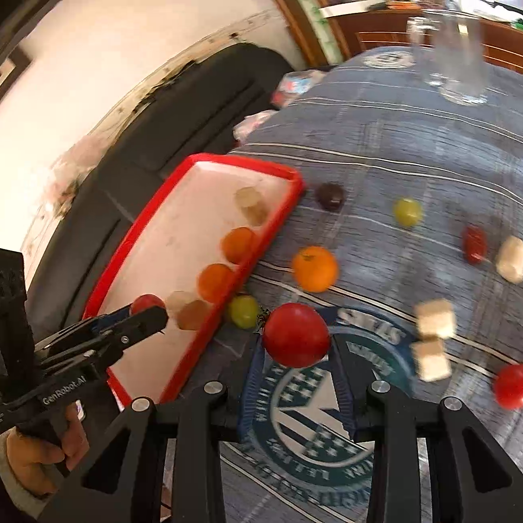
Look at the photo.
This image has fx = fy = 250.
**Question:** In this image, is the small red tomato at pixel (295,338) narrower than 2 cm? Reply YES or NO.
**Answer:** NO

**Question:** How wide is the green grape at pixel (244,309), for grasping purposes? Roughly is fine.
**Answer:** about 3 cm

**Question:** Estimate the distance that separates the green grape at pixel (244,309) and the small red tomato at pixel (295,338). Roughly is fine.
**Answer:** about 10 cm

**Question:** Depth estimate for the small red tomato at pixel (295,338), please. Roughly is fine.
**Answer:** about 11 cm

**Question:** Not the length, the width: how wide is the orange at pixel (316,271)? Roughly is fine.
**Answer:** about 3 cm

